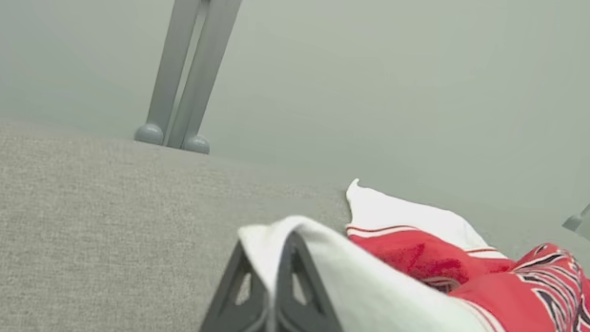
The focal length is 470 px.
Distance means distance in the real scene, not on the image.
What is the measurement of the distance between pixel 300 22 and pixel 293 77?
0.079 metres

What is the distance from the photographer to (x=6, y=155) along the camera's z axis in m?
0.286

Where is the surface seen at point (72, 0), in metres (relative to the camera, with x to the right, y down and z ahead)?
(-0.270, -0.202, 0.569)

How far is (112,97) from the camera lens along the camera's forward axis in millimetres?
647

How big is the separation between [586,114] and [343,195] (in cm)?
75.3

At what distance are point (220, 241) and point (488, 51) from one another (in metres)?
0.668

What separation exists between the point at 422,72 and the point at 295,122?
0.218 meters

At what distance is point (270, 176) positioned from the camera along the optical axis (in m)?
0.406

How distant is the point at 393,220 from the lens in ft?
1.331

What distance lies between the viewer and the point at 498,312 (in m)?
0.194

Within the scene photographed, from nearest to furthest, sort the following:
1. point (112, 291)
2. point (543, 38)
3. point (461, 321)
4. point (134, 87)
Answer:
point (461, 321) < point (112, 291) < point (134, 87) < point (543, 38)

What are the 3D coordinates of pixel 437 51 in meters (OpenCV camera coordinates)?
(0.221, -0.176, 0.771)

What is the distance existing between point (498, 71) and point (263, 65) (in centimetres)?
41.2

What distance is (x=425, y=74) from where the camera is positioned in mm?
787

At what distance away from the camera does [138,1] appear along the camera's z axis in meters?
0.596

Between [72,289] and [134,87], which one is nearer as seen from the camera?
[72,289]

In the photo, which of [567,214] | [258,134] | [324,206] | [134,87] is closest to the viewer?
[324,206]

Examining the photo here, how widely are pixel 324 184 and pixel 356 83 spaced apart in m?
0.358

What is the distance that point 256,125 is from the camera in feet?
2.415

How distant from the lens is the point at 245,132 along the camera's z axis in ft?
2.421

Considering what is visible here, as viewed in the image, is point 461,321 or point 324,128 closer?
point 461,321

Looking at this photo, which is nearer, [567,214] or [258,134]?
[258,134]

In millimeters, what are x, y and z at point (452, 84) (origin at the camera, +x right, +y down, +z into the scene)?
(259, -132, 815)
